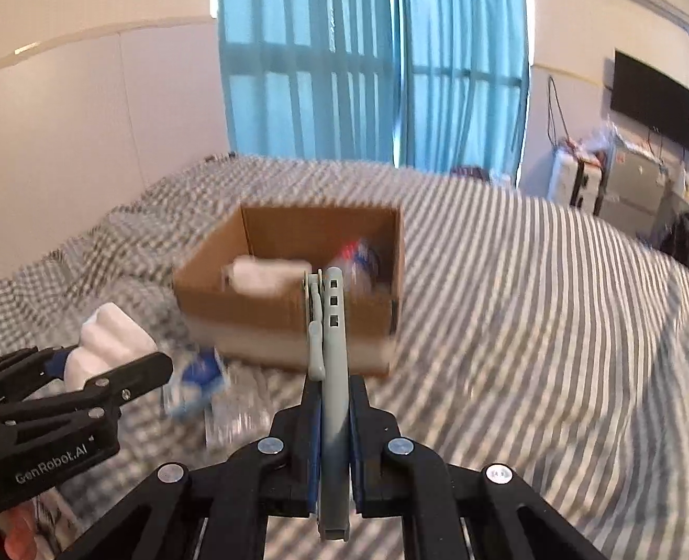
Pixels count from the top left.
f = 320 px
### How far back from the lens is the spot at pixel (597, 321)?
31.2 cm

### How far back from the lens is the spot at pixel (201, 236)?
53.7 cm

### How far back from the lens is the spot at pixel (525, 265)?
41.4 cm

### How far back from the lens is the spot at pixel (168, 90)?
65.5 cm

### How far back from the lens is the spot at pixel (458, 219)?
53.4 cm

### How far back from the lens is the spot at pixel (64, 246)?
49.9 cm

